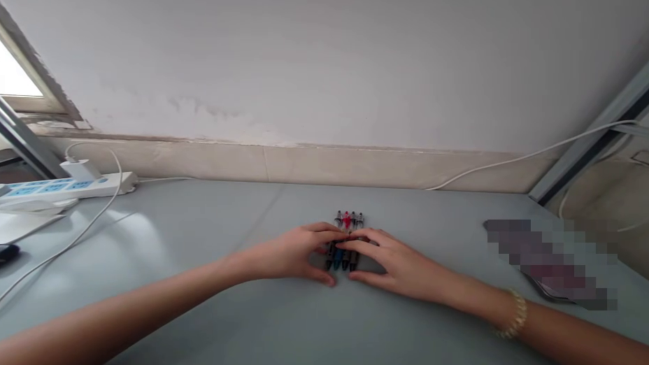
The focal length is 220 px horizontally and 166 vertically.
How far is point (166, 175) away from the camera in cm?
56.9

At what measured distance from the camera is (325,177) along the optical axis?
1.704ft

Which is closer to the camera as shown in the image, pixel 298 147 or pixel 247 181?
pixel 298 147

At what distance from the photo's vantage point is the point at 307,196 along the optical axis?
56.8cm

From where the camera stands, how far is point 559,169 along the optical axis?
0.438 metres

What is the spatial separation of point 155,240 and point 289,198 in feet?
1.549

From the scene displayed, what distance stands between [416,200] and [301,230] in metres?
0.344

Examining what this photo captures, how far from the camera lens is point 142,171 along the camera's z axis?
563mm

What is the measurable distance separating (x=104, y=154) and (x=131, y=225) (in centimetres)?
29.9

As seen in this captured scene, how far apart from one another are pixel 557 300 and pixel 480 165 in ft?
1.028

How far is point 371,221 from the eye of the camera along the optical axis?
21.29 inches

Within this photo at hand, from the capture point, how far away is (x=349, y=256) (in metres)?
0.336

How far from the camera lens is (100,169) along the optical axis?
1.612 feet

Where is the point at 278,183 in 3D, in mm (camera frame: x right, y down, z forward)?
(-116, 3, 557)

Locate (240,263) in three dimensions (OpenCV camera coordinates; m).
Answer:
(-0.087, 0.112, 0.243)

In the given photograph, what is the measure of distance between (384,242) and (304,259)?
0.110 m

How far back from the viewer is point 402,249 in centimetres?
28.3

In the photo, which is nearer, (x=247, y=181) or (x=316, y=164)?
(x=316, y=164)

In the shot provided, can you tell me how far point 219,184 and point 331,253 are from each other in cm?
39.1

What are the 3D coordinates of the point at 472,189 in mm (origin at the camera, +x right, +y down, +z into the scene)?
(358, 22, 523)
